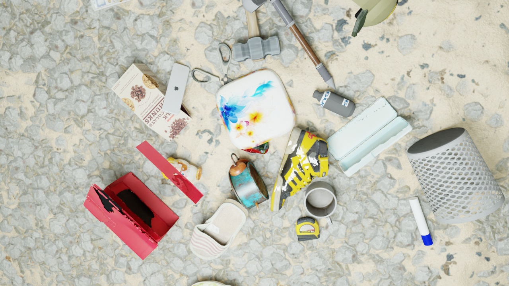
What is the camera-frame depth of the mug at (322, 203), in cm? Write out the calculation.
Edges: (328, 184), (329, 225)
Real size parallel to the image plane ≈ 11.0 cm
Apparent size = sqrt((329 - 328)^2 + (225 - 184)^2) = 41 px
Focal length ≈ 360 px
Depth = focal length * real size / apparent size = 360 * 11.0 / 41 = 96.6 cm
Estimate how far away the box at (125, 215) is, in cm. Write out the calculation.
Edges: (91, 185), (157, 246)
Real size parallel to the image plane ≈ 22.6 cm
Apparent size = sqrt((157 - 91)^2 + (246 - 185)^2) = 90 px
Depth = focal length * real size / apparent size = 360 * 22.6 / 90 = 90.4 cm
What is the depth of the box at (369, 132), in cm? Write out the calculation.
Edges: (335, 159), (396, 112)
Real size parallel to the image plane ≈ 19.8 cm
Apparent size = sqrt((396 - 335)^2 + (159 - 112)^2) = 77 px
Depth = focal length * real size / apparent size = 360 * 19.8 / 77 = 92.6 cm
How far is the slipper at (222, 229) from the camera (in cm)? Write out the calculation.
Edges: (193, 254), (242, 205)
Real size parallel to the image plane ≈ 19.2 cm
Apparent size = sqrt((242 - 193)^2 + (254 - 205)^2) = 69 px
Depth = focal length * real size / apparent size = 360 * 19.2 / 69 = 100.2 cm
